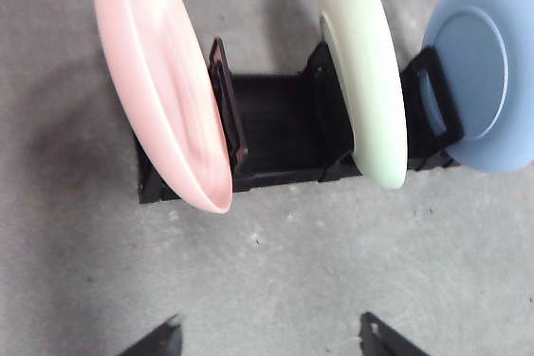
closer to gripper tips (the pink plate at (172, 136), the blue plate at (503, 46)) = pink plate
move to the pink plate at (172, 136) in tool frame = left 5.5 cm; up 3.5 cm; forward 12.7 cm
